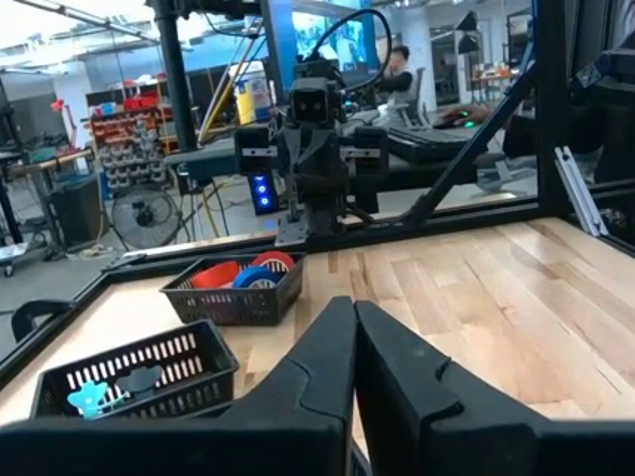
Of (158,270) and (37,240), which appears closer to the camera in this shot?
(158,270)

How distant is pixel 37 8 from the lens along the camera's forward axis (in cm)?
409.4

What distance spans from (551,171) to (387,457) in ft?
2.642

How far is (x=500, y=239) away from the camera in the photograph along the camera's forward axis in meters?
0.714

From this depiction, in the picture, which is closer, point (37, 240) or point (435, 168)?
point (435, 168)

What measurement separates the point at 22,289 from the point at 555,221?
344.4 centimetres

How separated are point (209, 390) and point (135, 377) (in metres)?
0.091

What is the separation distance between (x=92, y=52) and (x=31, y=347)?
4.472 metres

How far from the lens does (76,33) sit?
4.229 metres

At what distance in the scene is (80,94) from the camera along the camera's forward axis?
14.220 ft

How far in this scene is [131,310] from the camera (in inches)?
26.24

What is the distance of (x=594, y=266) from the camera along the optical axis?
58.6 cm

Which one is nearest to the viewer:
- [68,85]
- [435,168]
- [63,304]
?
[63,304]

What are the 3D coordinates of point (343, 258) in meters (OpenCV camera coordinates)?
(0.039, 0.032, 0.744)

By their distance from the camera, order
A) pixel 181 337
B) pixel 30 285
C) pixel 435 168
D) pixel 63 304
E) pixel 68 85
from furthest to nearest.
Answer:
pixel 68 85, pixel 30 285, pixel 435 168, pixel 63 304, pixel 181 337

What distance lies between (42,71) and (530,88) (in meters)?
4.551

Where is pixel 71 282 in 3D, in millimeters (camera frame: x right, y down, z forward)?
(-1671, 303, 3222)

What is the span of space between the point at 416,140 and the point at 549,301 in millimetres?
721

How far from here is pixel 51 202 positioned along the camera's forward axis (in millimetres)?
3836

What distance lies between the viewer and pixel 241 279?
611 mm

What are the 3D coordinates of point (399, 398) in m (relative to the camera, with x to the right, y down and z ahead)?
(0.012, 0.023, 0.068)

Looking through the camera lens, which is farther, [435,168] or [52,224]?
[52,224]

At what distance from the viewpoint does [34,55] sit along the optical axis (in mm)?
4229
